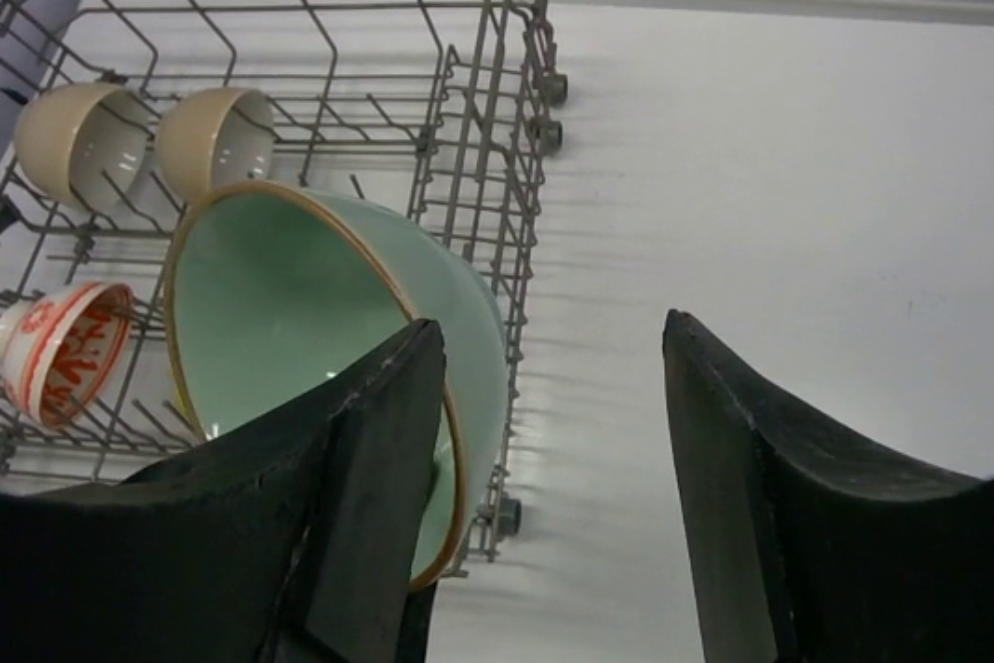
what sideways move puts the gripper in line with the celadon bowl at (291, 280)? (in metres) Roughly is fine. Return JSON. Count right as positive. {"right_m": -0.09}
The celadon bowl — how far ahead of the fingertips along the approach axis? (in metres) Roughly is fine. Return JSON. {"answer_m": 0.06}
